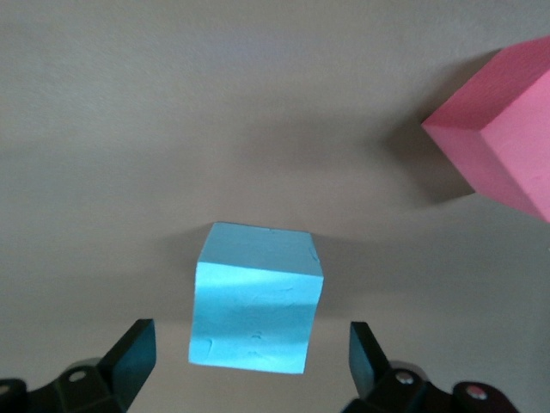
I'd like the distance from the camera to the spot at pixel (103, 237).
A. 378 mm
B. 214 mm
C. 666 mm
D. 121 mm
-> B
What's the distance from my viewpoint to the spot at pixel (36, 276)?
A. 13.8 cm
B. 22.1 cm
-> B
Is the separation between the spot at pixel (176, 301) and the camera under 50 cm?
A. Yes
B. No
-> A
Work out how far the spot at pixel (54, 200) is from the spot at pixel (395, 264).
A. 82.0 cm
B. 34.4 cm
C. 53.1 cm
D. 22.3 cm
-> D
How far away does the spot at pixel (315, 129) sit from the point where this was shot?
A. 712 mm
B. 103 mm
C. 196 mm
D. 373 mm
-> C
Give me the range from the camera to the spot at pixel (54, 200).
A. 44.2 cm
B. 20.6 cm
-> B
